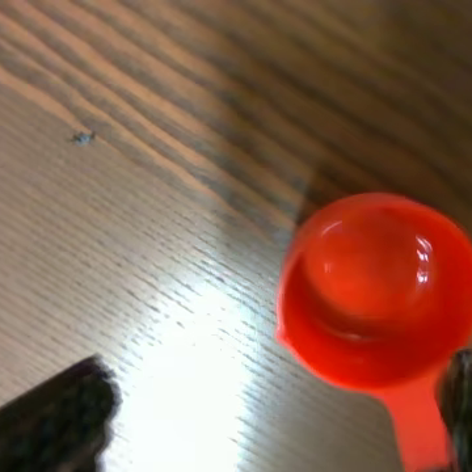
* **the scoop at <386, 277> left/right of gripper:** right
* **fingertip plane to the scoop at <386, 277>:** 6.8 centimeters
